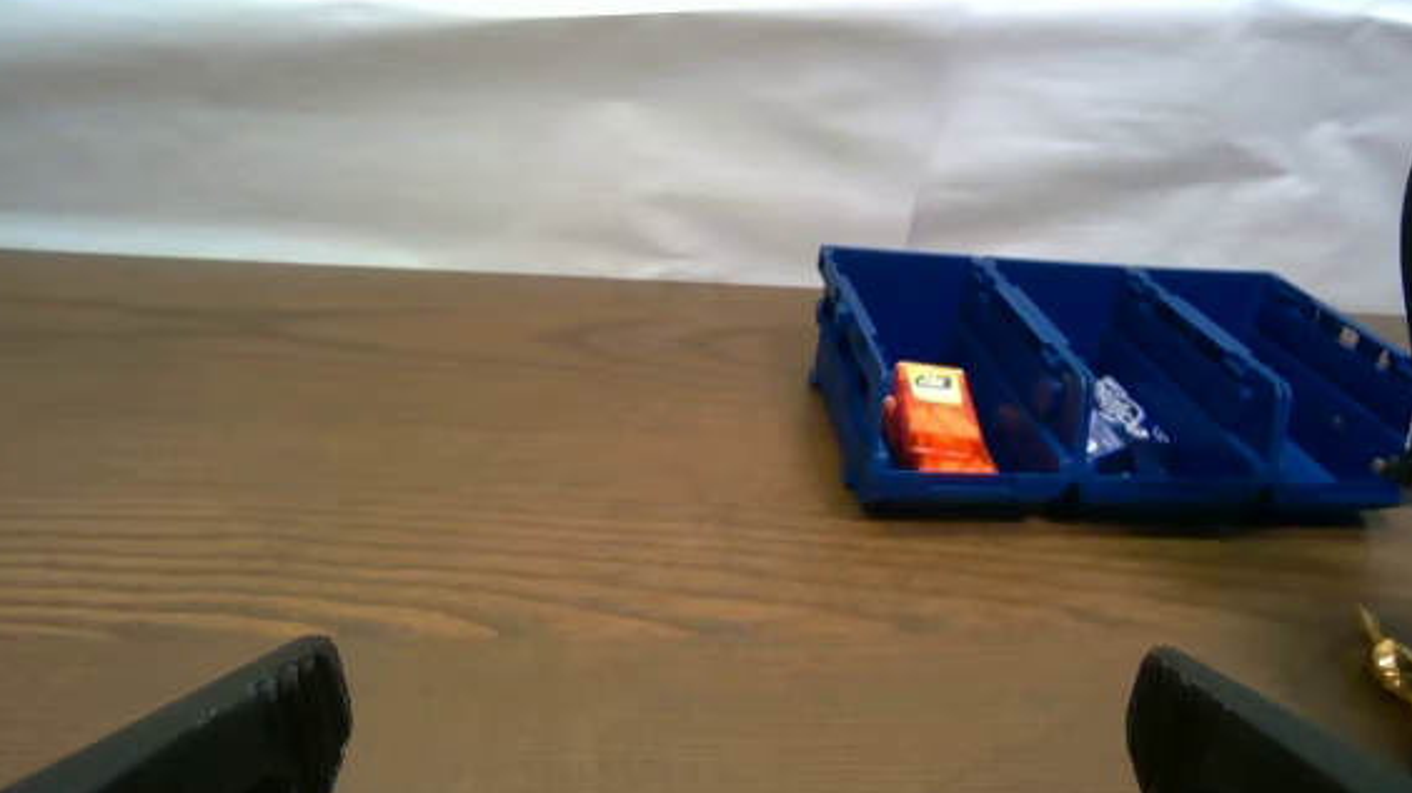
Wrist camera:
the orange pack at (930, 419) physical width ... 44 millimetres.
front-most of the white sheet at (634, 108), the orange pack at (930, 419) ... The orange pack.
